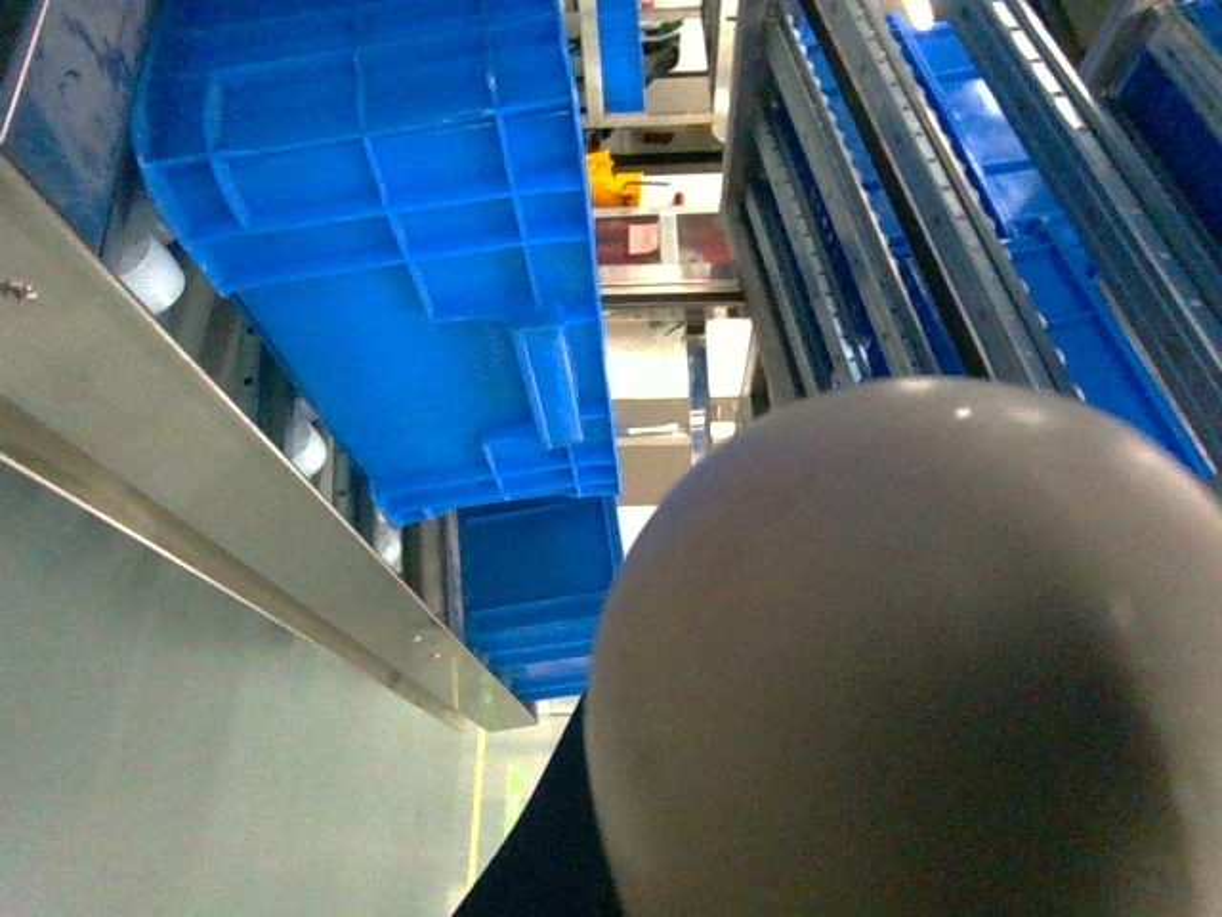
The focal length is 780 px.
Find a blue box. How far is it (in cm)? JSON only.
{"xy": [367, 167], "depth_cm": 28.4}
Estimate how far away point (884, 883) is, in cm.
7.0
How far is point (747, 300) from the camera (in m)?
1.210
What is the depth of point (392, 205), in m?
0.287
